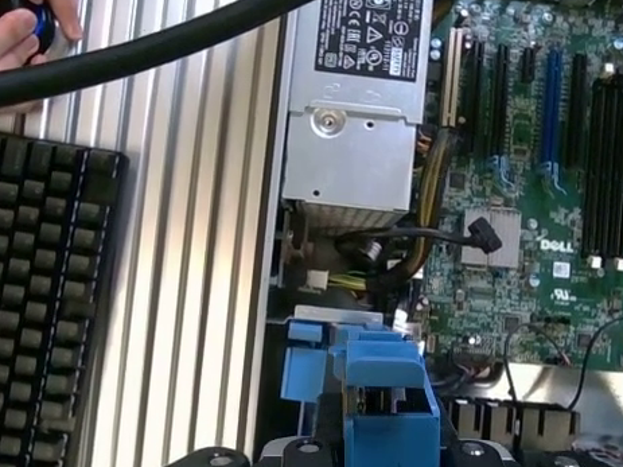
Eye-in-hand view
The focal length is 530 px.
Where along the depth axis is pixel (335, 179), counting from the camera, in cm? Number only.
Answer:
26.3
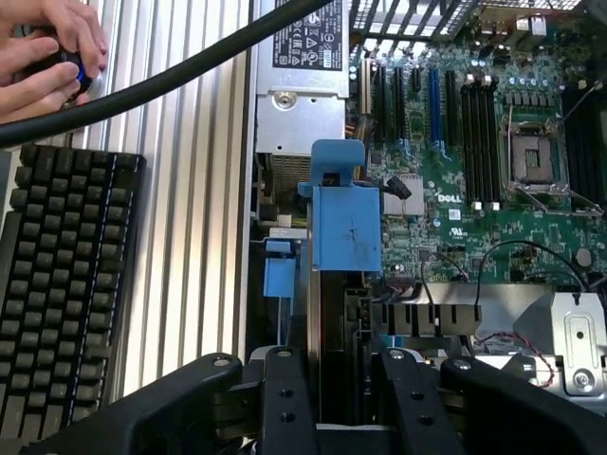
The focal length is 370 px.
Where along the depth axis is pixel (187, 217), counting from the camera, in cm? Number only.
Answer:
41.8
